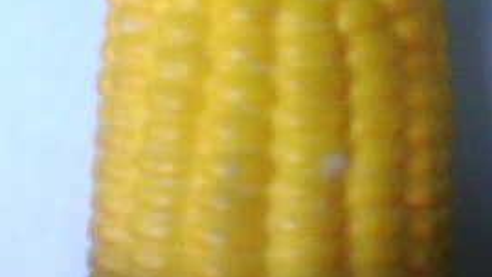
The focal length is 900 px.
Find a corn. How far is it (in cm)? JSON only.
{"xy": [270, 259], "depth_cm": 9.8}
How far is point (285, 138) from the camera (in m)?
0.100
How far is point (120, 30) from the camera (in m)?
0.111
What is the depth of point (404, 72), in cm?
10.2
